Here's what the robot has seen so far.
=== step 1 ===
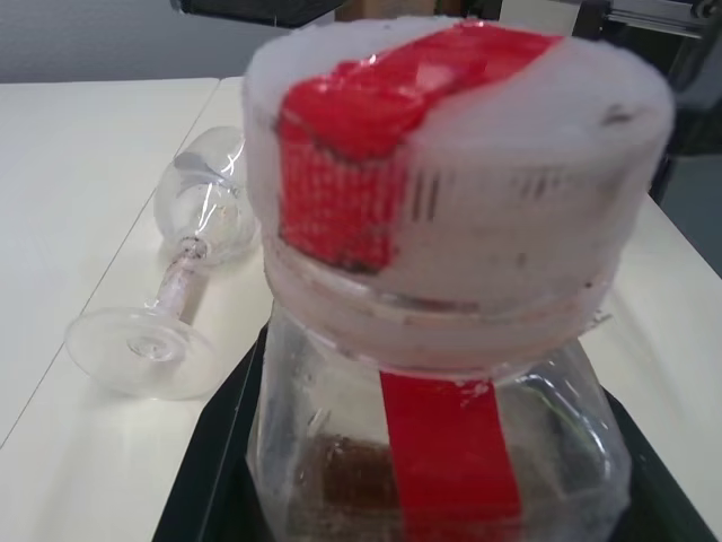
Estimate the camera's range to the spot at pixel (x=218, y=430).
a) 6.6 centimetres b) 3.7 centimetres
a
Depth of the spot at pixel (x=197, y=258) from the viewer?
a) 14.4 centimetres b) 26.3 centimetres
b
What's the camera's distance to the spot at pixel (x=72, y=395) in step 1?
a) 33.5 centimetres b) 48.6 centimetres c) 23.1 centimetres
c
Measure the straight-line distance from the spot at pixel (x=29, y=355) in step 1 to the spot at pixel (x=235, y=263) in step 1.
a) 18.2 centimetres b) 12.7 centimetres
b
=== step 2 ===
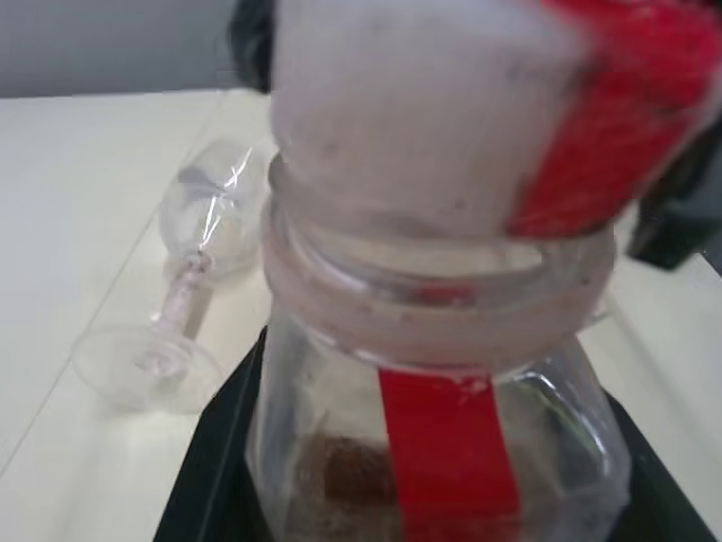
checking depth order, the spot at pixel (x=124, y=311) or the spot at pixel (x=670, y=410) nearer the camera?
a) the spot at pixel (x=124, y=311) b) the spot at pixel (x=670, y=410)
b
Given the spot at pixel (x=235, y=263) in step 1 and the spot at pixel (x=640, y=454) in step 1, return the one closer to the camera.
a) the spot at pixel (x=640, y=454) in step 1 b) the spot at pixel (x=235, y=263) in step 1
a
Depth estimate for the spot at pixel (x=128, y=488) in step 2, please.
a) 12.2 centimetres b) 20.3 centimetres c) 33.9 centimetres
b
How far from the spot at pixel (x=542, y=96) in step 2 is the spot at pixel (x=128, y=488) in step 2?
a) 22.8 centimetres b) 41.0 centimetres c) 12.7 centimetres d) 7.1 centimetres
a
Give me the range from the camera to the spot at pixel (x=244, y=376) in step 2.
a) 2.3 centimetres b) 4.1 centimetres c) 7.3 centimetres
c
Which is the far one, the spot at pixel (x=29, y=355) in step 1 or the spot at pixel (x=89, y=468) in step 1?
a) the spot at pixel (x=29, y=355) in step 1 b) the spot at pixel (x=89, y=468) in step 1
a
